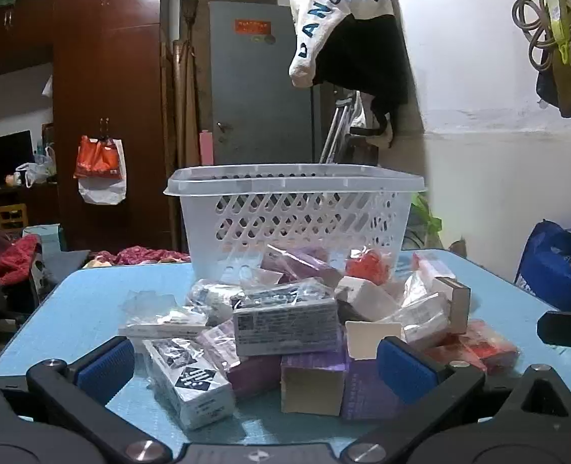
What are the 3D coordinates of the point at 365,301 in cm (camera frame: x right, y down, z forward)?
(6.0, 5.1, 27.4)

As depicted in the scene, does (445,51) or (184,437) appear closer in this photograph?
(184,437)

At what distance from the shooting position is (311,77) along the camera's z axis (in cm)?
126.6

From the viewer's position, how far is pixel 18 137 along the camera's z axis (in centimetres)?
228.6

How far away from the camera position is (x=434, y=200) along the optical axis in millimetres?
1297

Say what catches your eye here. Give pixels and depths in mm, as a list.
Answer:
- table (89, 300): 380 mm
- black-and-white carton (188, 383): 206 mm

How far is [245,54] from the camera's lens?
2583 millimetres

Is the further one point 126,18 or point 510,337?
point 126,18

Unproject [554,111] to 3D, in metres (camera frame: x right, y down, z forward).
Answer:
(0.652, -0.298, 0.701)

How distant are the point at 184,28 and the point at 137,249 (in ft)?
7.087

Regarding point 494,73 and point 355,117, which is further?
point 355,117

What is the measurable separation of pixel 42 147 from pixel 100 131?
30.94 inches

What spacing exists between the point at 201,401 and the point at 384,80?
139.4 centimetres

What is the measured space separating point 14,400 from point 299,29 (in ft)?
4.692

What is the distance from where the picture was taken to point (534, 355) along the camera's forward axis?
269 millimetres

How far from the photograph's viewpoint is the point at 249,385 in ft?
0.759

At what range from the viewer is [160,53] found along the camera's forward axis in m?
2.200

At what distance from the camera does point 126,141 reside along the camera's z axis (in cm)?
226.0
